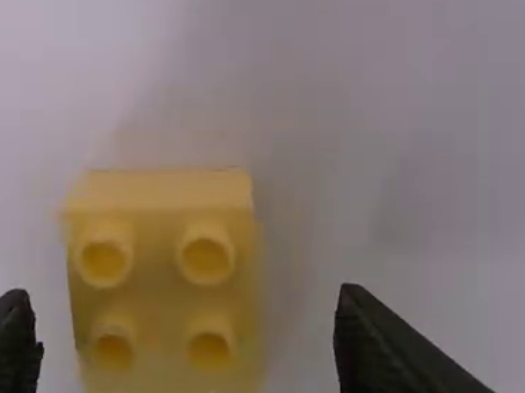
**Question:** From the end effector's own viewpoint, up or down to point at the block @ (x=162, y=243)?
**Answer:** up

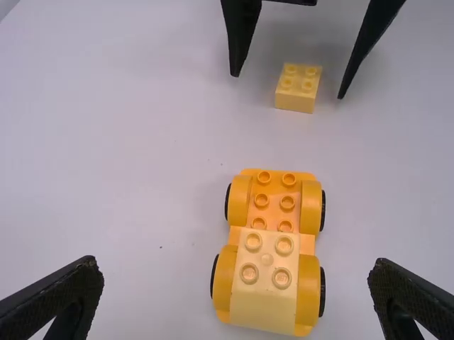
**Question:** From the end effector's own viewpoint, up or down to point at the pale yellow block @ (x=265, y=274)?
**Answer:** down

